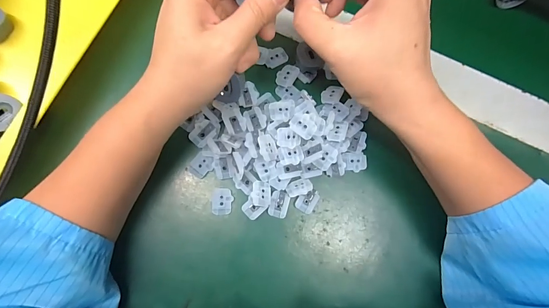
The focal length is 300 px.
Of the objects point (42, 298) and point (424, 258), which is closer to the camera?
point (42, 298)

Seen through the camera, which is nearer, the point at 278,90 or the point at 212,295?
the point at 212,295

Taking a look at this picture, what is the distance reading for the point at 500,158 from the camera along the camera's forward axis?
0.205 meters

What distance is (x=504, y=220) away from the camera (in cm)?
19.1

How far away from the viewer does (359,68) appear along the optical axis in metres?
0.177

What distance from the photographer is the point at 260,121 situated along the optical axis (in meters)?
0.248

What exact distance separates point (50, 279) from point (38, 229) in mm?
31

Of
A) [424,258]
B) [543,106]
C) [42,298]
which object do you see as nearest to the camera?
[42,298]

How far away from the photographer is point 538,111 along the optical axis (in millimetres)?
292

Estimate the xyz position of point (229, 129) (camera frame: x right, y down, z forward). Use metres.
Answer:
(-0.037, -0.020, 0.243)

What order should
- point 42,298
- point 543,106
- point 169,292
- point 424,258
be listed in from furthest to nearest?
point 543,106 → point 424,258 → point 169,292 → point 42,298

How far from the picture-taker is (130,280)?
9.41 inches

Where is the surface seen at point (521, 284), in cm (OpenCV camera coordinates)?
(16.7, 8.9, 20.3)

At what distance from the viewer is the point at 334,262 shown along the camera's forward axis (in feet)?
0.830

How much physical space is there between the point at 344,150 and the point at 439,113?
0.086 metres

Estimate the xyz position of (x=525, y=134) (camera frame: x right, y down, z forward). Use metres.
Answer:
(0.240, -0.019, 0.287)

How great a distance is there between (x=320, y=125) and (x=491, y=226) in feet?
0.448

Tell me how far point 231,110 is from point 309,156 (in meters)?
0.074

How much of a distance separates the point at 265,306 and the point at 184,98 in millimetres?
174

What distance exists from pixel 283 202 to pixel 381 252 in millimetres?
95

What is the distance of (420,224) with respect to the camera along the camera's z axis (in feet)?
0.879

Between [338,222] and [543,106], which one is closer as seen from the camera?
[338,222]

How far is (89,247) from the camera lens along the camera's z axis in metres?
0.190
